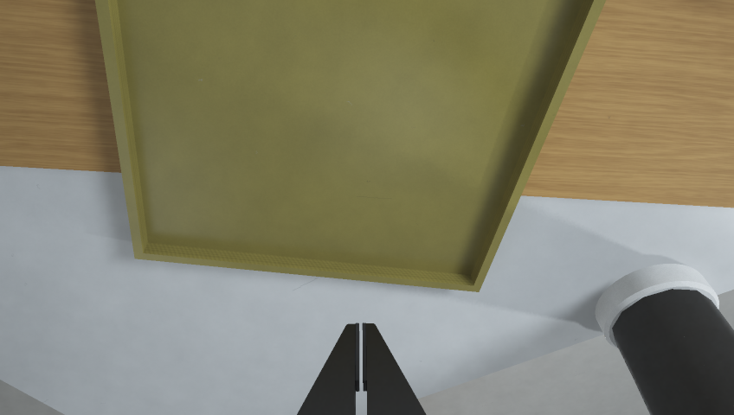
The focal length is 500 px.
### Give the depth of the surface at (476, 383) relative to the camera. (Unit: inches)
63.8 inches

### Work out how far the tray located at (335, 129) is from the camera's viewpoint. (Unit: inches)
12.3 inches

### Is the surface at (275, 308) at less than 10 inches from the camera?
No

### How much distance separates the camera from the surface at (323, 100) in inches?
11.8 inches

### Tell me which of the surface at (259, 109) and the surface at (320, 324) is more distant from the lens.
The surface at (320, 324)

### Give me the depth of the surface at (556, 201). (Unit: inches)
14.1 inches

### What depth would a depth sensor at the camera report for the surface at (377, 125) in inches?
12.3 inches

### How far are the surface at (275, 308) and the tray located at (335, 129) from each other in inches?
7.0 inches

